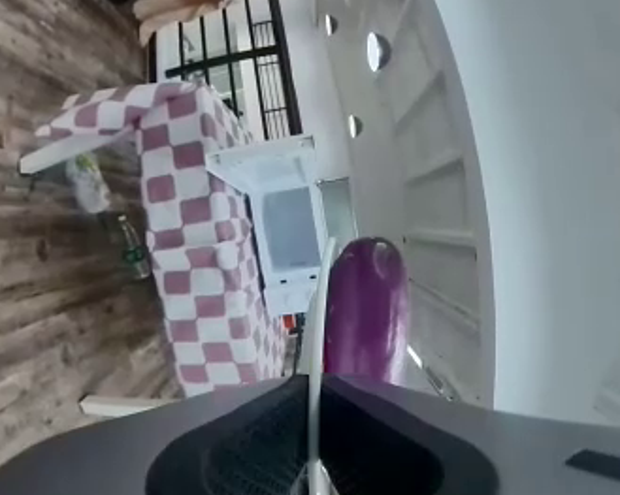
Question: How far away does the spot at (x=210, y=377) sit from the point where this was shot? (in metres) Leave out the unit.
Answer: 0.755

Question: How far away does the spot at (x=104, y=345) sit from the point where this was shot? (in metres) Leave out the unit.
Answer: 1.074

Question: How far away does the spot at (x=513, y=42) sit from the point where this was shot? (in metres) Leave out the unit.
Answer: 1.638

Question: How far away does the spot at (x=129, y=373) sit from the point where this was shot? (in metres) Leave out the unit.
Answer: 1.195

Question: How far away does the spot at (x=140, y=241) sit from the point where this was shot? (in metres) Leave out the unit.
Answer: 1.465

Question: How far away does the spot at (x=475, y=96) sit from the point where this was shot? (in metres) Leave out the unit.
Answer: 1.697

